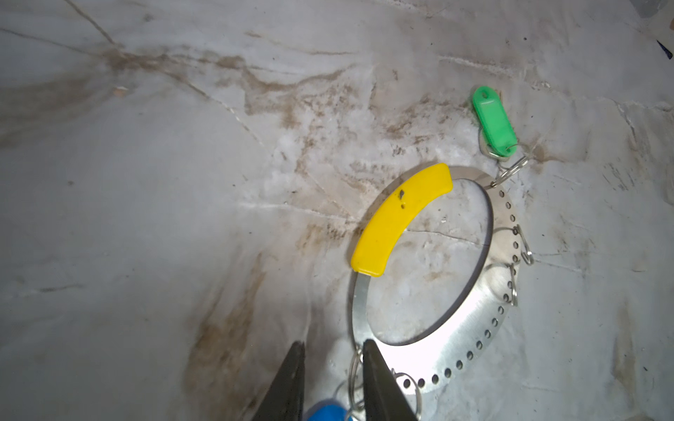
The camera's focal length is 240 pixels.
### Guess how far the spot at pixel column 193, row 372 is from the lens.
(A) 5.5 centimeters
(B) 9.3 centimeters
(B) 9.3 centimeters

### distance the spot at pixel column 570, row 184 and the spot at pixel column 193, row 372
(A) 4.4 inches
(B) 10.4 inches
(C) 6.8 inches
(B) 10.4 inches

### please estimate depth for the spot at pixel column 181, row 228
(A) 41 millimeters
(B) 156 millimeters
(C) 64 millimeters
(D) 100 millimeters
(D) 100 millimeters

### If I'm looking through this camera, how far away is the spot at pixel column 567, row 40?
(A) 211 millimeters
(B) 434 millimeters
(A) 211 millimeters

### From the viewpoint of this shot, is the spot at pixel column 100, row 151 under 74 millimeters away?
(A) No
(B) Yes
(A) No

